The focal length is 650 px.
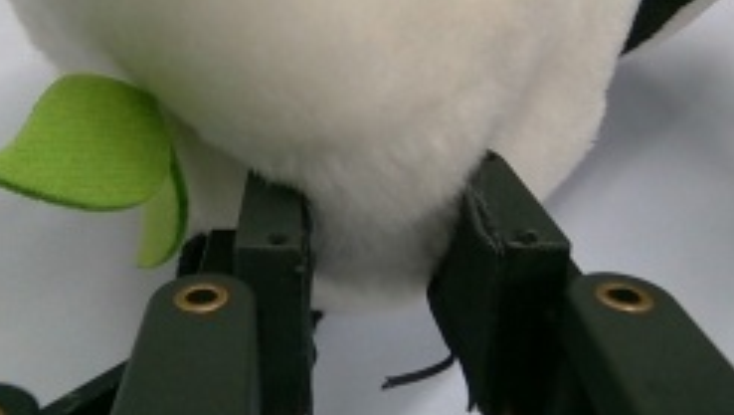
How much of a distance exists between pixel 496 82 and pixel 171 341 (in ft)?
0.181

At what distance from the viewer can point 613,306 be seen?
7.3cm

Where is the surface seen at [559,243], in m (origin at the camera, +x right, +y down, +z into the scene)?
(0.022, 0.004, 0.078)

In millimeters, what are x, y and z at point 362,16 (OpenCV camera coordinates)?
(-1, -28, 94)

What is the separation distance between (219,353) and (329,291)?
0.043m

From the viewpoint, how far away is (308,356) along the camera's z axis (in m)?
0.083

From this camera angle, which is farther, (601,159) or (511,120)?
(601,159)

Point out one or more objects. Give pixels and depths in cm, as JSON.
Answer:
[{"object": "small green felt leaf", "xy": [85, 150], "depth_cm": 8.2}]

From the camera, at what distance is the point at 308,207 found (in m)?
0.094

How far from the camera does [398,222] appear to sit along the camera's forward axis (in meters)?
0.094

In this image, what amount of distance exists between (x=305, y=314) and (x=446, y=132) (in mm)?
31

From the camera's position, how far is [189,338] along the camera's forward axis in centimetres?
6.5

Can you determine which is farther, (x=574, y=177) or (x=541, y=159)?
(x=574, y=177)

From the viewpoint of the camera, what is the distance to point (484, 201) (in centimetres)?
8.7

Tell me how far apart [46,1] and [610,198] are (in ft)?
0.574

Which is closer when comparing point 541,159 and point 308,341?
point 308,341

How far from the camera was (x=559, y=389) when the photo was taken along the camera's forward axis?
0.079 meters

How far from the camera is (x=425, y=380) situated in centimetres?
15.4
